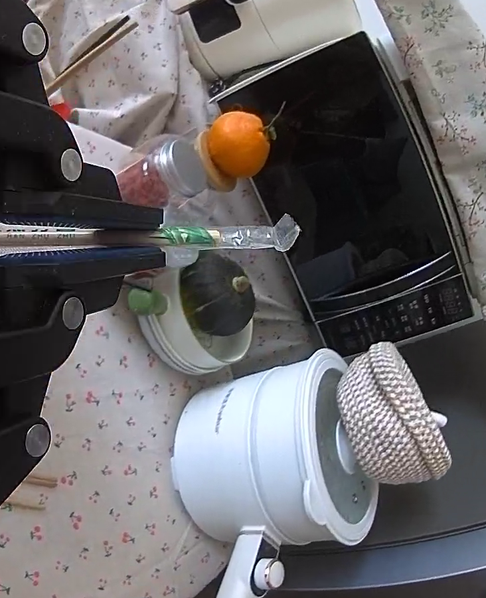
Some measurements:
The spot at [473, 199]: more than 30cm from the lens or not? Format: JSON {"result": true}
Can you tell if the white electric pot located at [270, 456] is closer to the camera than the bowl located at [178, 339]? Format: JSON {"result": true}
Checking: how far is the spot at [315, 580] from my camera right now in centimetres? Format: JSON {"result_cm": 46.0}
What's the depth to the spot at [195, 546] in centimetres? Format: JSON {"result_cm": 42.5}
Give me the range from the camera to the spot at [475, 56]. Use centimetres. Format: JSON {"result_cm": 38.8}
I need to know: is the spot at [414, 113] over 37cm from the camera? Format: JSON {"result": true}
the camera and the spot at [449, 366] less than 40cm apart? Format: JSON {"result": false}
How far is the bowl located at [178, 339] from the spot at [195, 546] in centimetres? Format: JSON {"result_cm": 25.6}
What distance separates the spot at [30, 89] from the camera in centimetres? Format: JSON {"result_cm": 6.5}
